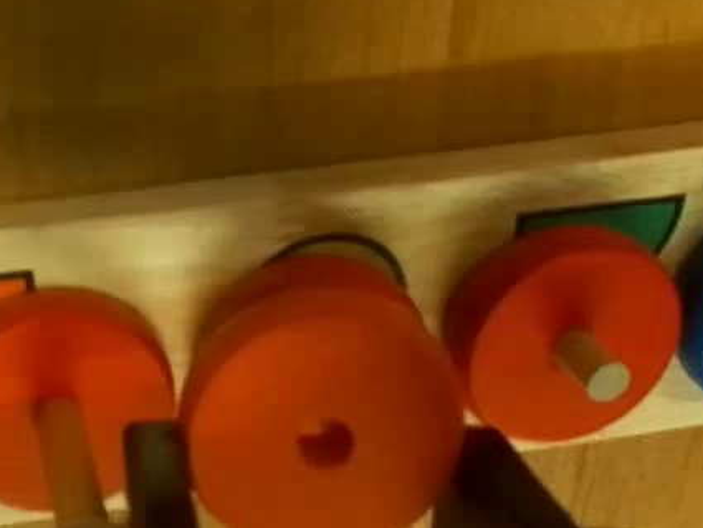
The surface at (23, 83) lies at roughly 175 mm from the camera.
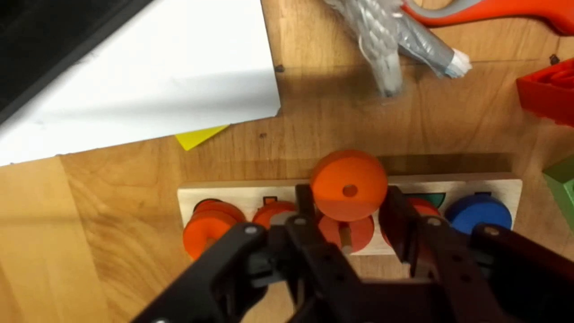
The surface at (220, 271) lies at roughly 97 mm from the camera.
